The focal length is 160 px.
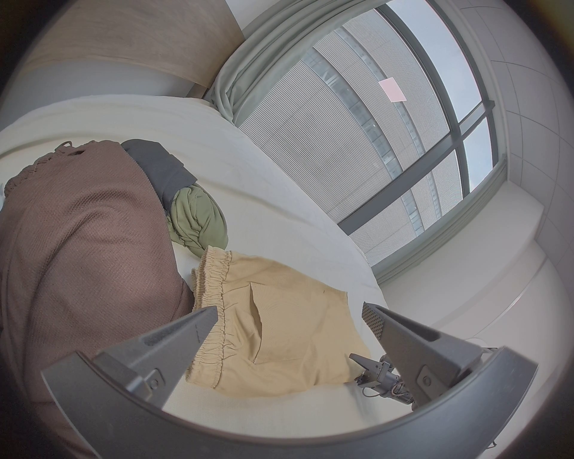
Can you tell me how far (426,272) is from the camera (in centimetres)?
149.1

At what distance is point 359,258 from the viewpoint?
1181mm

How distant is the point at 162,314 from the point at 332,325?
34.5 centimetres

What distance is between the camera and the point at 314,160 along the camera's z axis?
1178mm

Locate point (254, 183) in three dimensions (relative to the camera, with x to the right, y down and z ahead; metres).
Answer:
(-0.114, -0.159, 0.522)

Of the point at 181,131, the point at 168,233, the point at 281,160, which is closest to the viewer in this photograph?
the point at 168,233

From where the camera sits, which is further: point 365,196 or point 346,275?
point 365,196

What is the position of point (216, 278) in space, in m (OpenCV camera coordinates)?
(-0.083, 0.058, 0.169)

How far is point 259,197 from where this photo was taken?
19.29 inches

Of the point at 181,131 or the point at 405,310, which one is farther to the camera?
the point at 405,310

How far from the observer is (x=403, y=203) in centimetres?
133.0

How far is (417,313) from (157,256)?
7.447ft

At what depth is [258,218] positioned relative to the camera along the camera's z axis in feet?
1.364

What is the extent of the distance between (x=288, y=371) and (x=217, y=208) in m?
0.292

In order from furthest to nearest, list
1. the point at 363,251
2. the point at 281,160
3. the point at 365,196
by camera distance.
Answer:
the point at 363,251
the point at 365,196
the point at 281,160

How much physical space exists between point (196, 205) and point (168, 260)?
10.2 cm

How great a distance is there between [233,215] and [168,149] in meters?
0.228

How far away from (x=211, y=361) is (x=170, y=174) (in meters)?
0.257

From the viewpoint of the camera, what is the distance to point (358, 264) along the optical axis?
1048 millimetres

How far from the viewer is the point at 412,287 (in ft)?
5.029

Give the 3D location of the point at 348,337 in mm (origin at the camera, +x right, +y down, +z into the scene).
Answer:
(164, 285, 342)

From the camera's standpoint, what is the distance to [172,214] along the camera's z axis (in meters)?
0.195
